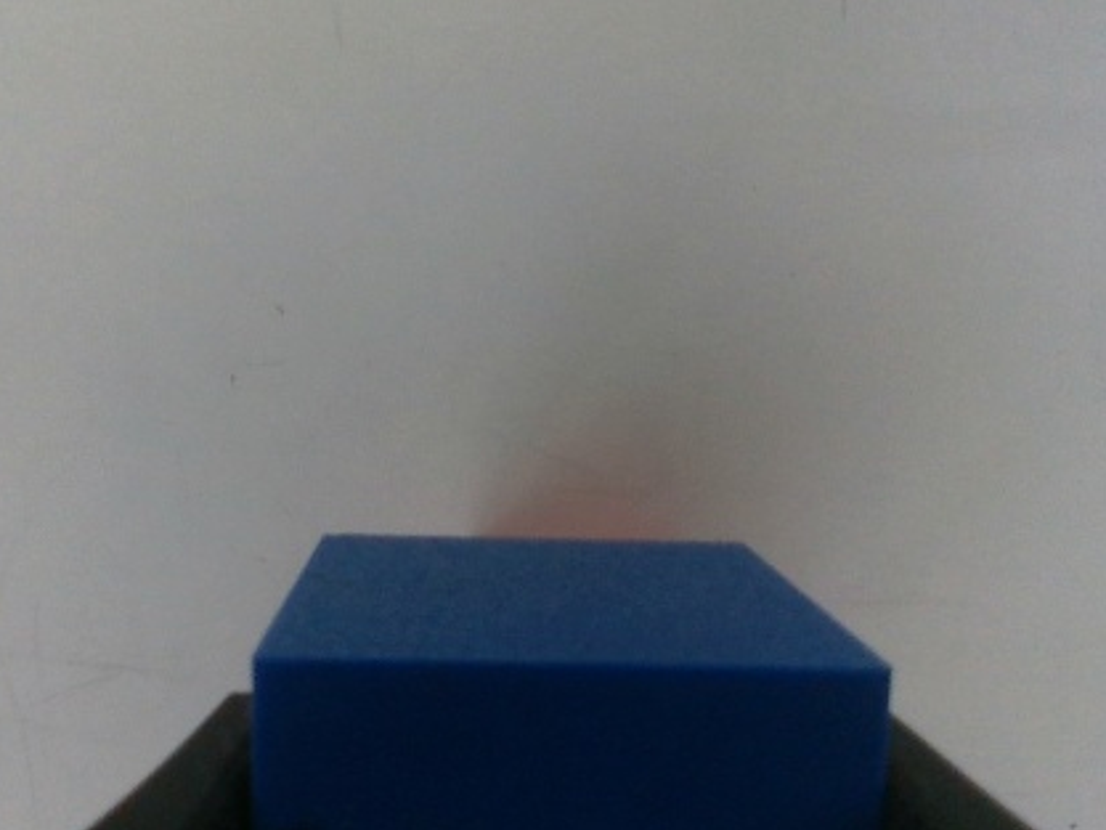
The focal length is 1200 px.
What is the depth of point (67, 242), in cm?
26.8
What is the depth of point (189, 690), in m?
0.268
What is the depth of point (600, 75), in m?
0.264
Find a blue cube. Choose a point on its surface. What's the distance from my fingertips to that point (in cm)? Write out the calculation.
Where the fingertips would meet: pixel (547, 786), depth ≈ 11.9 cm
Blue cube: pixel (571, 722), depth ≈ 10.1 cm
Forward = object depth - fingertip depth = 10.1 - 11.9 = -1.8 cm
Right of the fingertips ≈ 0.1 cm
Down from the fingertips ≈ -1.0 cm
Distance = √(forward² + right² + down²) = √((-1.8)² + 0.1² + (-1.0)²) = 2.1 cm
